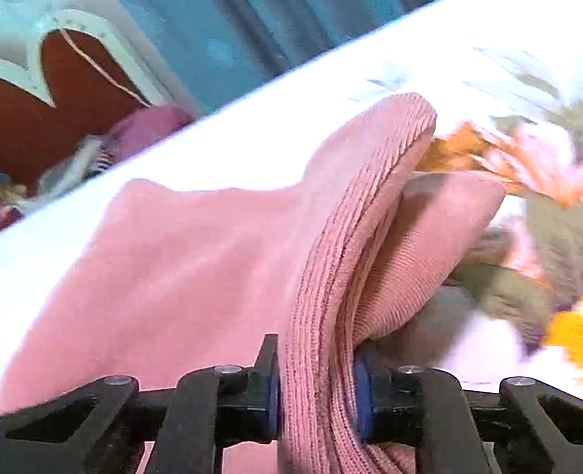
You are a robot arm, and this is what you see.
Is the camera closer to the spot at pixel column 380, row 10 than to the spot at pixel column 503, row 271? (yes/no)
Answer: No
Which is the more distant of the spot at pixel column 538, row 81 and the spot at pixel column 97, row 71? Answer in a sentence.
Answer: For the spot at pixel column 538, row 81 versus the spot at pixel column 97, row 71, the deeper object is the spot at pixel column 97, row 71.
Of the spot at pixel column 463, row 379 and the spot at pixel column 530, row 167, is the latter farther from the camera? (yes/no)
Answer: Yes
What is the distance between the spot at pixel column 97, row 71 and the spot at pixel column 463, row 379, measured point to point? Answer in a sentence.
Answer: The vector from the spot at pixel column 97, row 71 to the spot at pixel column 463, row 379 has a length of 154.4 centimetres.
